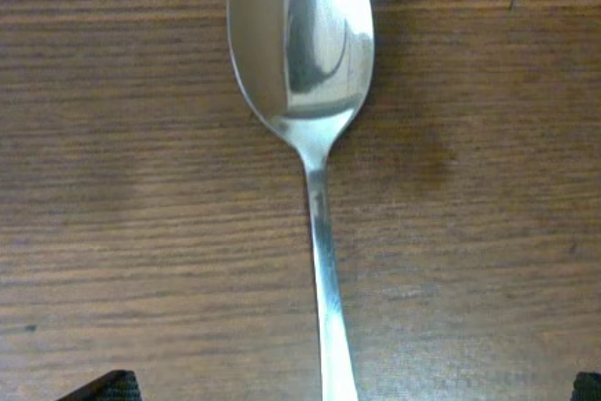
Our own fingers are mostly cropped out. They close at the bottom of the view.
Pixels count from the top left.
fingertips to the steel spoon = 0.098 m
